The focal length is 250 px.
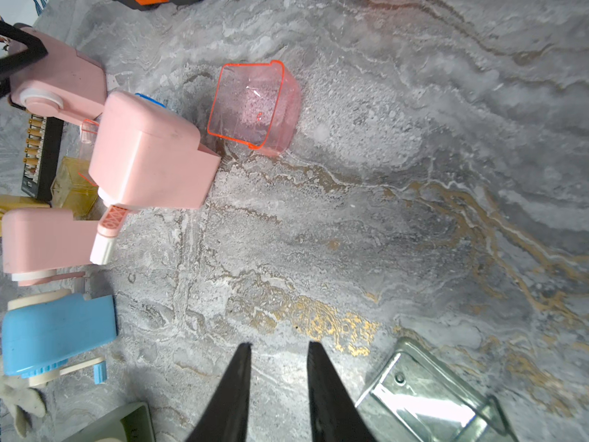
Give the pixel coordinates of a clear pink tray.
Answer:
(252,109)

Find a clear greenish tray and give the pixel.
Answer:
[429,398]

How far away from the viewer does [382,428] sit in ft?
0.522

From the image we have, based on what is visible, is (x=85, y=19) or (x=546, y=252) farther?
(x=85, y=19)

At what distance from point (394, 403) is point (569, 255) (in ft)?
0.384

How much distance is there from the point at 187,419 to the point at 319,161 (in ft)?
0.822

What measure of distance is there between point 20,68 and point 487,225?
416mm

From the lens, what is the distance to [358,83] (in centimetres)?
16.9

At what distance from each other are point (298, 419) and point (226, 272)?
0.117m

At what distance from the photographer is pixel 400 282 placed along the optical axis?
0.513 ft

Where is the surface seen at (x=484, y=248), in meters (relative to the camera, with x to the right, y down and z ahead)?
(0.102, 0.013, 0.139)

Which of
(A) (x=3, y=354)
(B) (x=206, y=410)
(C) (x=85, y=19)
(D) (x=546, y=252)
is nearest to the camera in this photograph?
(B) (x=206, y=410)

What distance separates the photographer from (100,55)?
319 mm

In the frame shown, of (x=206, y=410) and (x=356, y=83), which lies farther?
(x=356, y=83)

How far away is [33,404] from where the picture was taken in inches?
14.25

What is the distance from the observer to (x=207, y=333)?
0.733ft

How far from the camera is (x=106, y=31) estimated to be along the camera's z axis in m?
0.314

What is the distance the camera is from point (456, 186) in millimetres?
144

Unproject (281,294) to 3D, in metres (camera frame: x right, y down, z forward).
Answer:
(-0.010, 0.053, 0.191)
